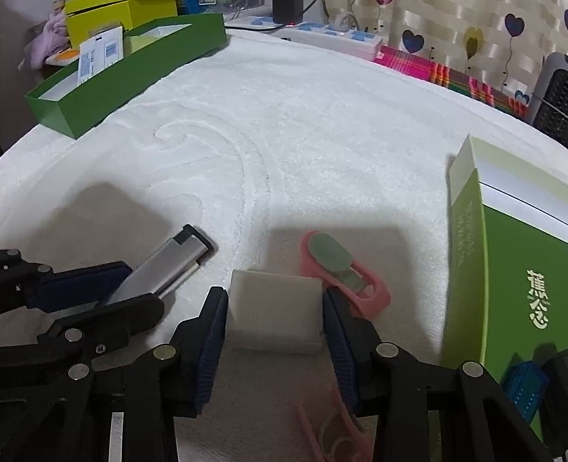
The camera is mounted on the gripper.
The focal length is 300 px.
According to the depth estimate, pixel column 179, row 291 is 0.14 m from the camera.
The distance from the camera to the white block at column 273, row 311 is 0.11 m.
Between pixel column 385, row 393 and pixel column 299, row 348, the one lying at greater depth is pixel column 299, row 348.
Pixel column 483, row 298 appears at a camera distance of 0.10 m.
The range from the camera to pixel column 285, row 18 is 0.37 m.
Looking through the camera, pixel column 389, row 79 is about 0.27 m away.
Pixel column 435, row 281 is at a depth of 0.14 m.
